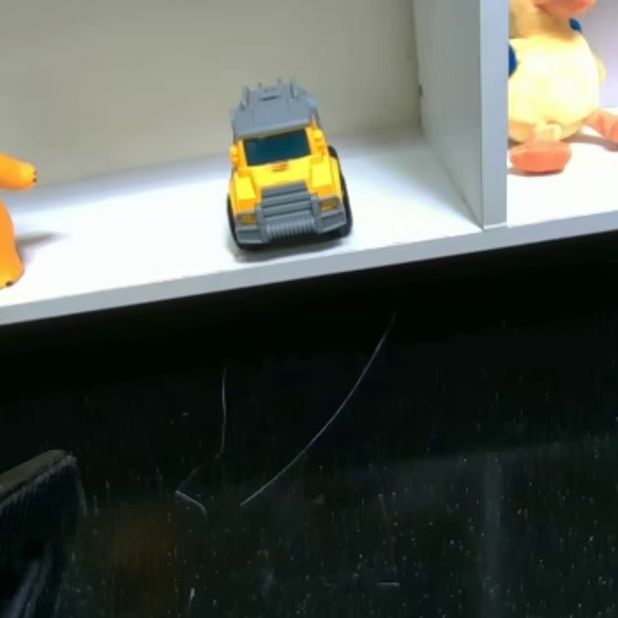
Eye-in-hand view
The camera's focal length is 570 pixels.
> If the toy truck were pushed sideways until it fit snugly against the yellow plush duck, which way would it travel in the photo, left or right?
right
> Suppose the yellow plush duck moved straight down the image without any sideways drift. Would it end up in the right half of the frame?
yes
